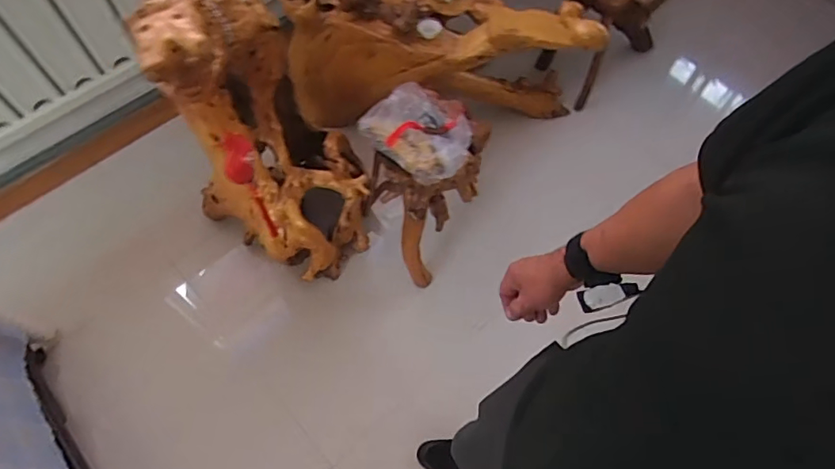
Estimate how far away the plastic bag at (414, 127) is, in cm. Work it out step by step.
Endpoints: (387, 96), (460, 169)
Actual size ≈ 26.3 cm
Size in the image = sqrt((460 - 387)^2 + (169 - 96)^2) = 103 px
Focal length ≈ 530 px
Distance from the camera = focal length * actual size / size in the image = 530 * 26.3 / 103 = 135.3 cm
